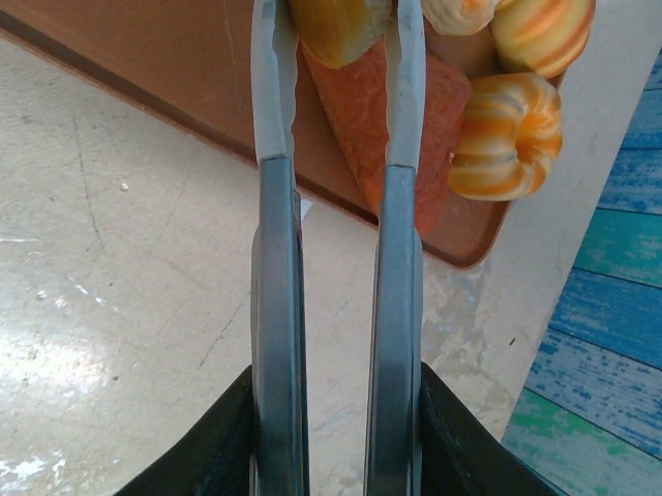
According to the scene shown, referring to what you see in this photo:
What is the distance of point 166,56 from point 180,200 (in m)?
0.067

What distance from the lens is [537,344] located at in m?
0.437

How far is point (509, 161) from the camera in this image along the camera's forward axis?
259 millimetres

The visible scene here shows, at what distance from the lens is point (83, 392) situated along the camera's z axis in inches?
7.77

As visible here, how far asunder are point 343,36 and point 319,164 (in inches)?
5.18

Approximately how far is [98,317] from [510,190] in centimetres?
25.6

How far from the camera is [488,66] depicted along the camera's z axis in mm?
293

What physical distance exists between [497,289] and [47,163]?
13.71 inches

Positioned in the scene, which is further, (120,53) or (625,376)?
(625,376)

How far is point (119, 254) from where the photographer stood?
0.631ft

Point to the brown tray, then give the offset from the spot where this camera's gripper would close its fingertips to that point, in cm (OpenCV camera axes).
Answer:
(156, 62), offset (-8.0, -11.5, 8.5)

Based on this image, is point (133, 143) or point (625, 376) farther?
point (625, 376)

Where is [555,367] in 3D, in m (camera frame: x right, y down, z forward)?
(0.268, 0.145, 0.480)

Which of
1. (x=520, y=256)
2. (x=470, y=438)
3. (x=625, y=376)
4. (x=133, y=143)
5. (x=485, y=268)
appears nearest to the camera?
(x=470, y=438)

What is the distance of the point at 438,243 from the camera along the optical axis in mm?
310

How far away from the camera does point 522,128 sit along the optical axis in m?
0.283

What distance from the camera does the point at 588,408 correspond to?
44.0cm

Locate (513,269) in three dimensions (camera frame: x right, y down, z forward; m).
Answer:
(0.171, 0.022, 0.379)
